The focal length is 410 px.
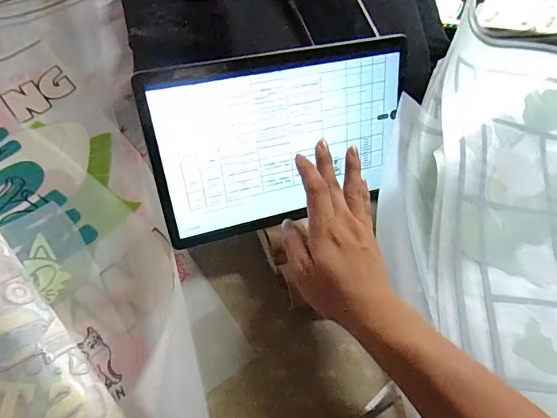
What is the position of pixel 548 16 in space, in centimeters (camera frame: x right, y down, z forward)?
(37.5, -26.7, 56.9)

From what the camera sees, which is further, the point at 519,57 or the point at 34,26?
the point at 34,26

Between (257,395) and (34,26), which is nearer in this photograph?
(257,395)

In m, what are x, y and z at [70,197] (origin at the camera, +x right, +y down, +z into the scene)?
(-0.231, -0.013, 0.456)

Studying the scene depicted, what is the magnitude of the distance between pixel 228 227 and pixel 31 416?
0.215 m

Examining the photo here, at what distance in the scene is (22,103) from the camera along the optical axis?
20.77 inches

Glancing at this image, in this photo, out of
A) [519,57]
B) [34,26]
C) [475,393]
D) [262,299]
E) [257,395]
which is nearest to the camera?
[475,393]

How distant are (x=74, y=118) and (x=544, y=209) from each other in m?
0.564

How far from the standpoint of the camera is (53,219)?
44.2cm

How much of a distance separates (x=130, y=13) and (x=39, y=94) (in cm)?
16.1

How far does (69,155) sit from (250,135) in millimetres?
246

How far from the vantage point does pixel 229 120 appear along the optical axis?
362 millimetres

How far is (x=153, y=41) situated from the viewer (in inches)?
19.34

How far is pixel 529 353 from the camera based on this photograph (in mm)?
388

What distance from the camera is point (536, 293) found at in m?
0.418

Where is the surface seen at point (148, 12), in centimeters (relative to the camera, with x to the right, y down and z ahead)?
(-17.2, -26.0, 54.2)

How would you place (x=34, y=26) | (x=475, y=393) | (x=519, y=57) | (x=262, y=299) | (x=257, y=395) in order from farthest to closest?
(x=34, y=26) → (x=519, y=57) → (x=262, y=299) → (x=257, y=395) → (x=475, y=393)

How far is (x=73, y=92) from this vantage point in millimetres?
530

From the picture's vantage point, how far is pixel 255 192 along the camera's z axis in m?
0.398

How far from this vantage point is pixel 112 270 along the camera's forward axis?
1.362 ft

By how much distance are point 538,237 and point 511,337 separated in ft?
0.400

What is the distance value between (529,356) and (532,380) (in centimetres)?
2.1

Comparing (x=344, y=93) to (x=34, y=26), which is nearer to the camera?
(x=344, y=93)
